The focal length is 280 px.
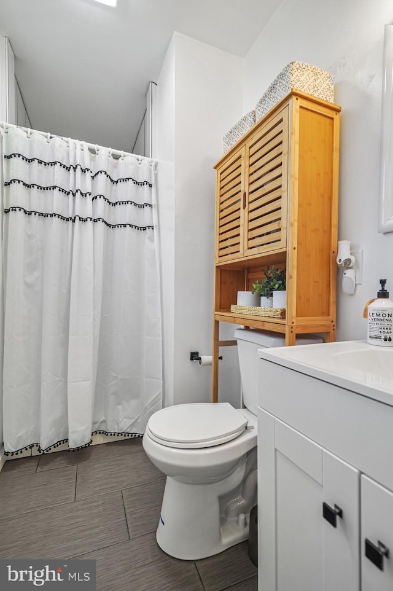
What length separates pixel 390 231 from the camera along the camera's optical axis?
3.16 ft

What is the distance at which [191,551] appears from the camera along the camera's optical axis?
1073 mm

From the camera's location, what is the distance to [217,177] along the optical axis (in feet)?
5.39

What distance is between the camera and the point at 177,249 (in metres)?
1.73

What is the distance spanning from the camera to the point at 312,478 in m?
0.62

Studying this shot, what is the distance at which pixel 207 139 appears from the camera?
182 cm

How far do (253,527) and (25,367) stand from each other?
147cm

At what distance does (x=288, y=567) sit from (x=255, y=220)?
1.17 m

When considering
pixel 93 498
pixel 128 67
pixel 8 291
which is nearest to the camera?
pixel 93 498

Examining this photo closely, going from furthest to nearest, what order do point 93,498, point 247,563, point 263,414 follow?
point 93,498 > point 247,563 > point 263,414

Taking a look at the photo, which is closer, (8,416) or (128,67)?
(8,416)

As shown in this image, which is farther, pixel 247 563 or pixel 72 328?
pixel 72 328

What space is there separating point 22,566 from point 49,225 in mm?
1626

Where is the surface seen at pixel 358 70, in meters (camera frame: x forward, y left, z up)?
(1.09, -0.63, 0.87)

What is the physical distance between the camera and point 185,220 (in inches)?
69.0

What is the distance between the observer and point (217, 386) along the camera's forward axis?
1.62m

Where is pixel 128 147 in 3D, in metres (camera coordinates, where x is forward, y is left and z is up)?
(3.19, 0.78, 1.68)

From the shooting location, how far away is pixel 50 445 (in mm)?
1722

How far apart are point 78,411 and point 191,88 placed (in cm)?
214

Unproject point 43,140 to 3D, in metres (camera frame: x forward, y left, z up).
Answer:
(1.74, 0.94, 0.96)

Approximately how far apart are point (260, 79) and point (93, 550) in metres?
2.53

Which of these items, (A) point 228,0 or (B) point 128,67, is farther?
(B) point 128,67

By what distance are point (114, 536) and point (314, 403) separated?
1113 millimetres
